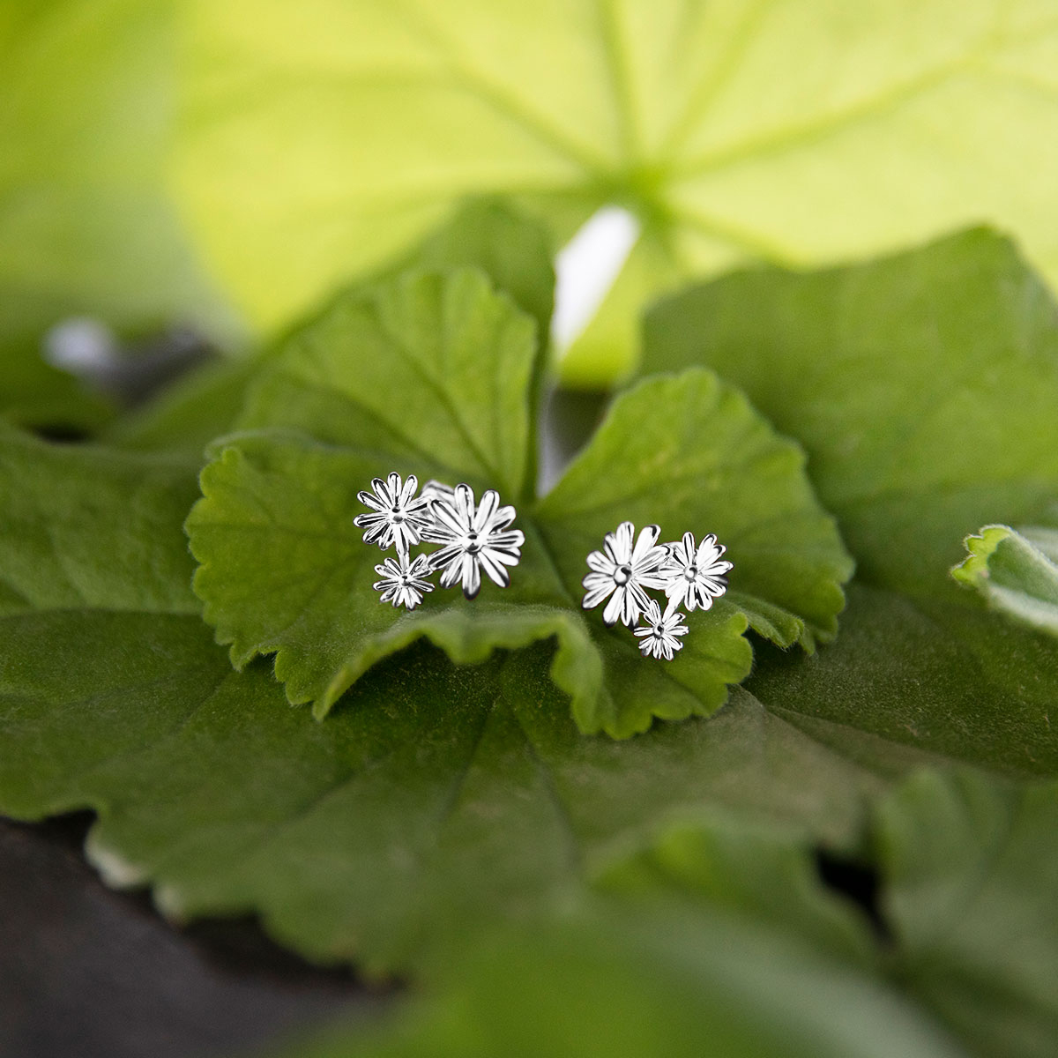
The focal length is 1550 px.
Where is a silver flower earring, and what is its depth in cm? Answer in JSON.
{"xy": [441, 527], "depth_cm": 11.1}
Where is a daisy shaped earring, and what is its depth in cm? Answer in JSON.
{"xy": [659, 573], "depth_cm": 11.0}
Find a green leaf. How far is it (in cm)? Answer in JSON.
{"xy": [478, 435], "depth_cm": 12.3}
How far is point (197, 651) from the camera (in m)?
0.115
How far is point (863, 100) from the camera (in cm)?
14.3
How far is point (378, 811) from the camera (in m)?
0.101
